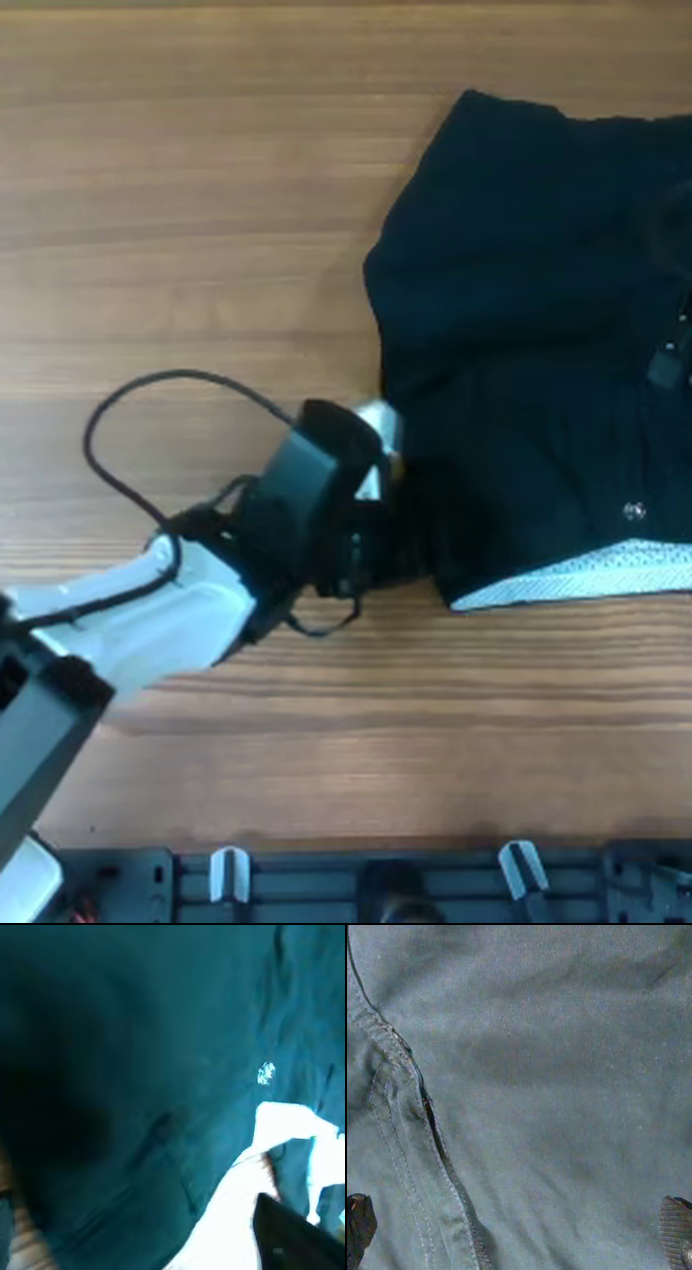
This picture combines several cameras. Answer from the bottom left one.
(1) What translation of the gripper, in its own frame, lands the fingertips on the black cloth at x=144, y=1069? Use inches.
Solution: 0.2 to the right, 0.9 up and 2.3 forward
